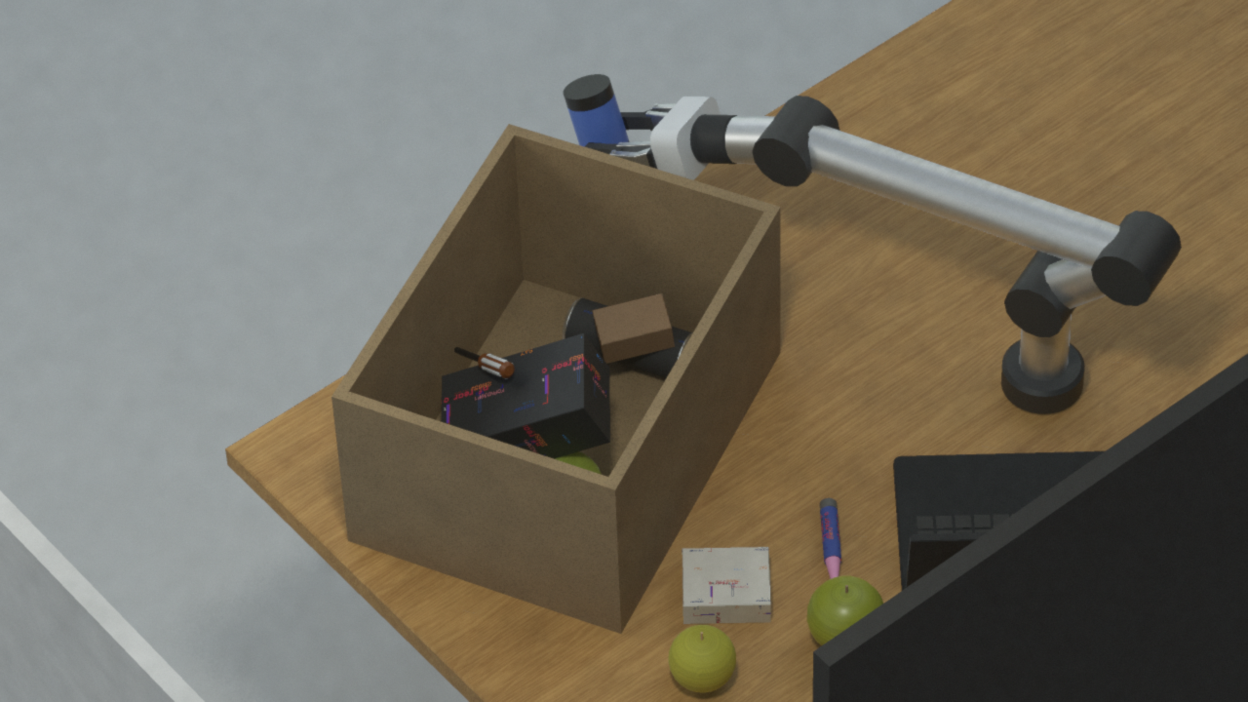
Please tell me the depth of the screwdriver near x=489, y=363 as seen from the camera.
4.35m
Tell me the distance from the viewpoint to the box near x=725, y=585.
4.31m
Depth of point x=238, y=318 minus depth of point x=467, y=467?
1.27m
Point x=570, y=320 — depth?
4.52m
From the camera, how far is point x=255, y=378?
5.43m
